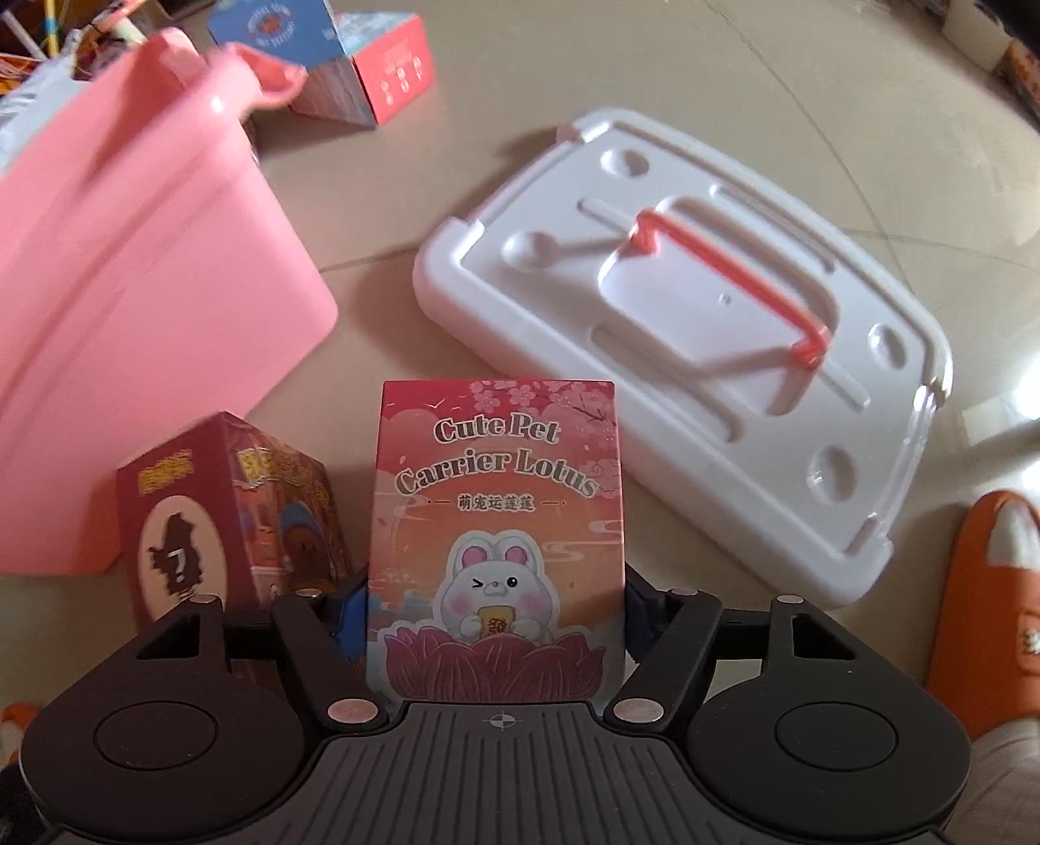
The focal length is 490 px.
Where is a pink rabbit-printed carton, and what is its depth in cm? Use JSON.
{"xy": [496, 564], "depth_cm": 11.1}
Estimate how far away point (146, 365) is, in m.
0.155
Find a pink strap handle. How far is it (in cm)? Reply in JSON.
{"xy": [651, 224], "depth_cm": 18.9}
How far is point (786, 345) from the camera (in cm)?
20.2
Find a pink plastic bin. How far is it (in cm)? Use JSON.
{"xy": [160, 288], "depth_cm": 13.6}
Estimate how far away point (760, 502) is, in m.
0.182
